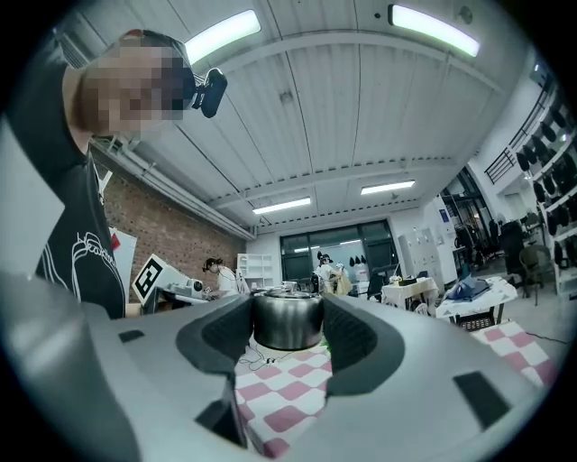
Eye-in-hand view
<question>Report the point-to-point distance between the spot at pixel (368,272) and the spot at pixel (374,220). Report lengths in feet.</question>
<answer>5.3 ft</answer>
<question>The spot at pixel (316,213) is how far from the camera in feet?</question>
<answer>12.3 ft</answer>
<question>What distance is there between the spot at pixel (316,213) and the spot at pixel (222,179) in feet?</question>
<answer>8.4 ft</answer>
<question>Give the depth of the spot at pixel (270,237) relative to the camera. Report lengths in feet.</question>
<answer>13.9 ft</answer>
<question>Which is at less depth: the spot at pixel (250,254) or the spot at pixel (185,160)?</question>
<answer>the spot at pixel (185,160)</answer>
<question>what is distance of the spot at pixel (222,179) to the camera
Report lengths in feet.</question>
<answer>7.3 ft</answer>
